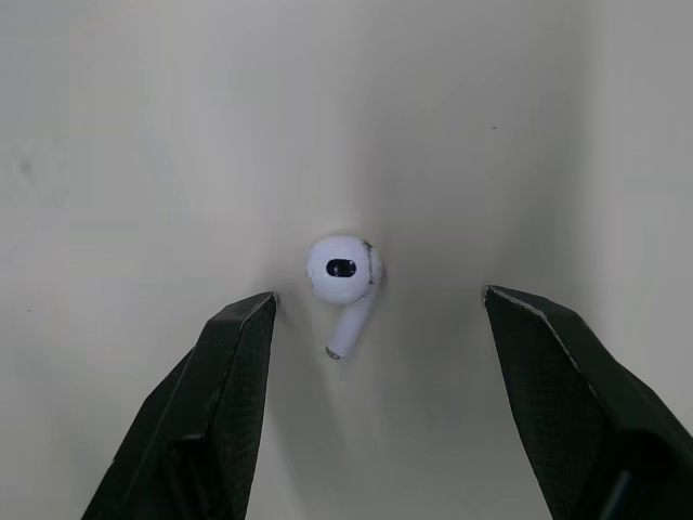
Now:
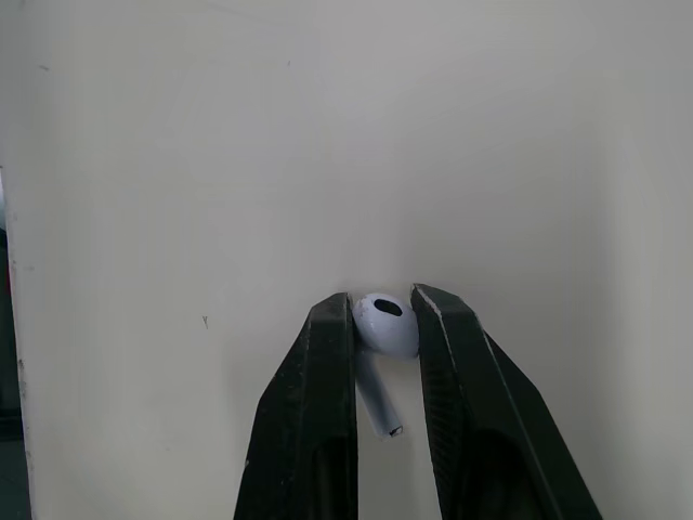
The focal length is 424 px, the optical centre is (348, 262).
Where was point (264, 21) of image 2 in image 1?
out of view
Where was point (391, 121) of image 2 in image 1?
out of view
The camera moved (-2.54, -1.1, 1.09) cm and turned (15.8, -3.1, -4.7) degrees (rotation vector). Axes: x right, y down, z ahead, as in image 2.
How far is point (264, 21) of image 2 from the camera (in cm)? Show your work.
Same point in image 1: out of view, so can't triangulate
Depth by eye ≈ 10.0 cm
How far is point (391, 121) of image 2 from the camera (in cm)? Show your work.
Same point in image 1: out of view, so can't triangulate
Depth by eye ≈ 9.8 cm
